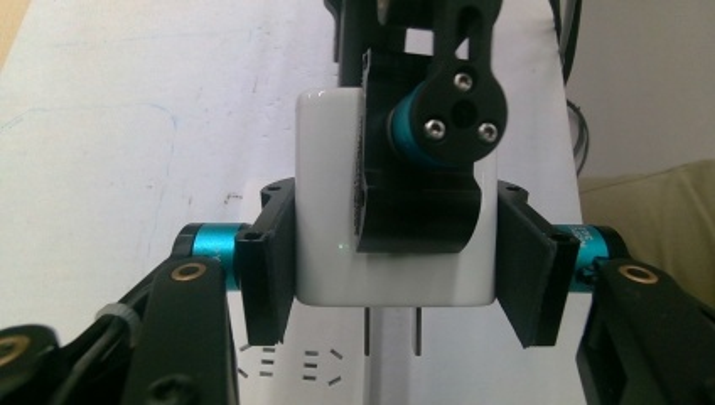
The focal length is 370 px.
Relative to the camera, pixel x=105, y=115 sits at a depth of 31.6 centimetres.
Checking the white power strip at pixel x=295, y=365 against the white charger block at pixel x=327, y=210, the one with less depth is the white charger block.
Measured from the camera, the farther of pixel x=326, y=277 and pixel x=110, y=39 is pixel x=110, y=39.
